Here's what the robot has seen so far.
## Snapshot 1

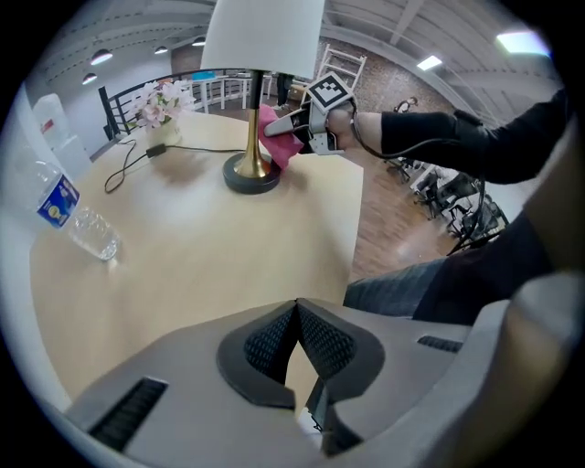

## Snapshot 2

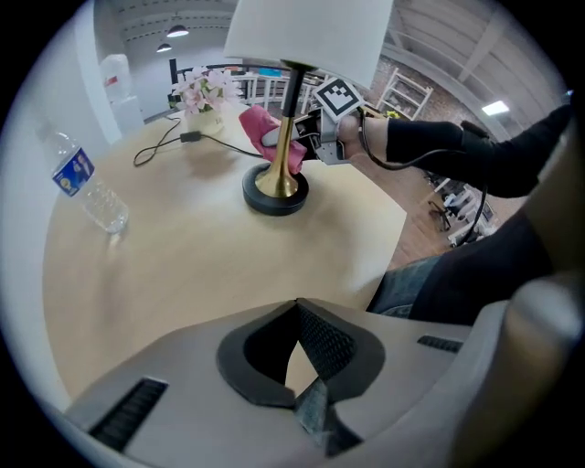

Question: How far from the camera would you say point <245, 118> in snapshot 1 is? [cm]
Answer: about 215.7 centimetres

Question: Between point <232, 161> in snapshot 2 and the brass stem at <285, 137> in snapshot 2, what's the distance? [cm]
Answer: about 18.4 centimetres

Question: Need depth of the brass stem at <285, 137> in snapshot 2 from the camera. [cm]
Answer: about 17.4 centimetres

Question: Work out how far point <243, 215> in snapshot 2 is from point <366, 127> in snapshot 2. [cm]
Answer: about 27.5 centimetres

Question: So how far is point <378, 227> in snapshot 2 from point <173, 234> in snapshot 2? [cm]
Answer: about 41.3 centimetres

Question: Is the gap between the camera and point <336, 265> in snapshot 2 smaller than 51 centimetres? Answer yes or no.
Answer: yes

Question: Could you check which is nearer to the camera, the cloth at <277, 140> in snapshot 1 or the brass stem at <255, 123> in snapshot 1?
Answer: the brass stem

